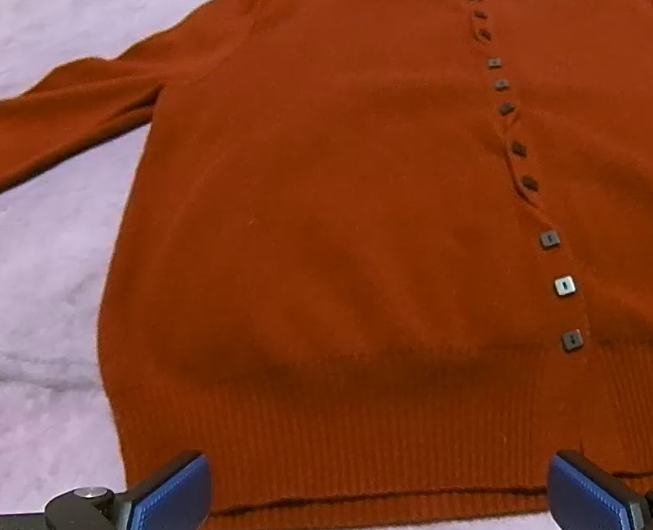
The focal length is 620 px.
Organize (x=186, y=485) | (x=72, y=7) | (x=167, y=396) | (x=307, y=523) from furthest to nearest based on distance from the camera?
(x=72, y=7) > (x=167, y=396) > (x=307, y=523) > (x=186, y=485)

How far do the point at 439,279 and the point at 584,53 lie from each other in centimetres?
24.2

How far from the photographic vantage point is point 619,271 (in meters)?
0.289

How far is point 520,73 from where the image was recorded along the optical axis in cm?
40.0

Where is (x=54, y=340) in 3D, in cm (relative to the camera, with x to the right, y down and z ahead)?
(-15.3, 4.0, 32.2)

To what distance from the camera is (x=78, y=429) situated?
29.2cm

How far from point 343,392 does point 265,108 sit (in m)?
0.208

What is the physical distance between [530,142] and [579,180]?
0.041 meters

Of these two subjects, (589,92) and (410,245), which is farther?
(589,92)

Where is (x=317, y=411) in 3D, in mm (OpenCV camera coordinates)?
(-4, 66, 274)

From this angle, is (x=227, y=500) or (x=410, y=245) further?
(x=410, y=245)

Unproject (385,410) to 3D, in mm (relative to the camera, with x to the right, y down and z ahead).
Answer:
(26, 65, 270)

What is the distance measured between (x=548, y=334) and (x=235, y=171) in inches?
7.88

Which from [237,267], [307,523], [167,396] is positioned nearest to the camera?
[307,523]

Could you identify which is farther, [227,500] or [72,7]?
[72,7]

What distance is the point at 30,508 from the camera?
0.268 metres

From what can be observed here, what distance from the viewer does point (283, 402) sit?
10.92 inches

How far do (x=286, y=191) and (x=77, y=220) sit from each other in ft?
0.465

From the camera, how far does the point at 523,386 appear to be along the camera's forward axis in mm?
267

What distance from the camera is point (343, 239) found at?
0.322 metres

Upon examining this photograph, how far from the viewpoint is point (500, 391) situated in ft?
0.876

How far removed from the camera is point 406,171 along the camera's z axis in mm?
348

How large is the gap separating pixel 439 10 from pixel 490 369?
0.321 metres
